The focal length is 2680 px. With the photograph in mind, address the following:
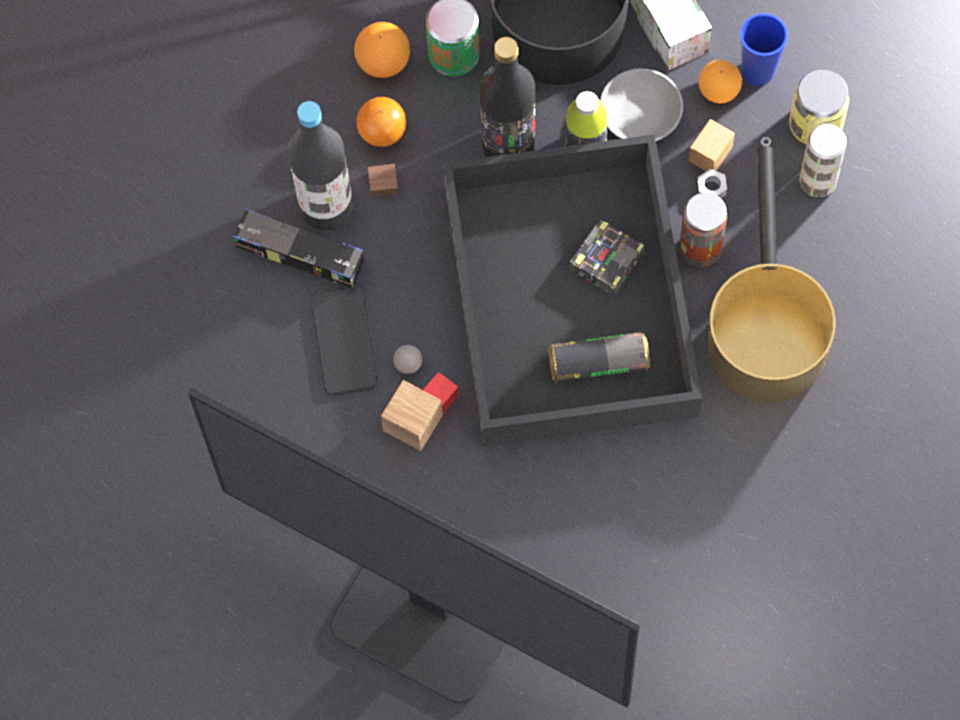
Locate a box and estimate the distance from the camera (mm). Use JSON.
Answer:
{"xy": [606, 257], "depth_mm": 3756}

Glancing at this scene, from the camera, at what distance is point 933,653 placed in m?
3.57

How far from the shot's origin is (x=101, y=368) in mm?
3747

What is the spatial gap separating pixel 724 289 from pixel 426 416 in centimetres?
44.4

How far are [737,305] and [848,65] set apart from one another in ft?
1.36

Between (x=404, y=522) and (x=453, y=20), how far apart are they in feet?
2.96

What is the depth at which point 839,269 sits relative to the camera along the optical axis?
3.77 m

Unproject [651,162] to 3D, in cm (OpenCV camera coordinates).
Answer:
(24.0, -27.7, 376.0)

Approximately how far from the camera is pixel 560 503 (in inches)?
144.09

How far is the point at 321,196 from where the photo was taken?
12.166 ft

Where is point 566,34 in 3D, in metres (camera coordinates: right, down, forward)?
(0.126, -0.475, 3.914)

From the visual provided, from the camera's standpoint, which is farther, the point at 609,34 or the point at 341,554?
the point at 609,34

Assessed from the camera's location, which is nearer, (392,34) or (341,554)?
(341,554)

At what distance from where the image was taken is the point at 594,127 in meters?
3.75

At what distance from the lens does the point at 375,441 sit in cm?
369.8

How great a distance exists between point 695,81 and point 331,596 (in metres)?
0.93

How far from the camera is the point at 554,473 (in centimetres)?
367.6
